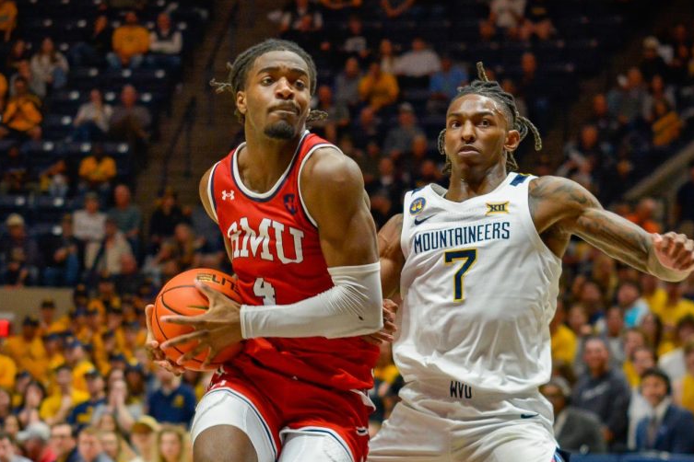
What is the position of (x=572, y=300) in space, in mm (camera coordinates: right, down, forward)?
(2090, 645, 12998)

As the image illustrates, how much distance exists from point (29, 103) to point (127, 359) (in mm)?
6514

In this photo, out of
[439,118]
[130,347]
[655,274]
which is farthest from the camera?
[439,118]

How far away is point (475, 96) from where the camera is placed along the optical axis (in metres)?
5.27

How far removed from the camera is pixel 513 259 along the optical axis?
199 inches

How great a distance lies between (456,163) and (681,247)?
3.19 ft

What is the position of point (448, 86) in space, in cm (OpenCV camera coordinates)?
(130, -185, 1806)

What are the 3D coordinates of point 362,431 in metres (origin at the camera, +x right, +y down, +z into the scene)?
(0.05, 0.69, 4.77)

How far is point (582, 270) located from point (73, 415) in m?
5.06

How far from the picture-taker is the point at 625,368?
11195 millimetres

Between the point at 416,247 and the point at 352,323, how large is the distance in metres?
0.69

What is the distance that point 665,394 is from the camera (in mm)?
9802

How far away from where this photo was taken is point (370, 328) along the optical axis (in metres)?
4.64

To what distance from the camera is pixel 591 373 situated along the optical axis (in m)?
10.2

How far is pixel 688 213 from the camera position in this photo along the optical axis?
15.3 metres

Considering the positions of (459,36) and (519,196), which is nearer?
(519,196)

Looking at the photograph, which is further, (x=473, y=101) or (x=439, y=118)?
(x=439, y=118)

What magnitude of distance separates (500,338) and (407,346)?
35cm

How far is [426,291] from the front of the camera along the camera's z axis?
514 cm

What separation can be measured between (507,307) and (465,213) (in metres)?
0.39

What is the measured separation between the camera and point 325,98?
719 inches

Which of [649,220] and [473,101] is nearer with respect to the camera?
[473,101]

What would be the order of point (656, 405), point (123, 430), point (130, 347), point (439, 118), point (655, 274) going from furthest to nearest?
point (439, 118) > point (130, 347) > point (123, 430) > point (656, 405) > point (655, 274)
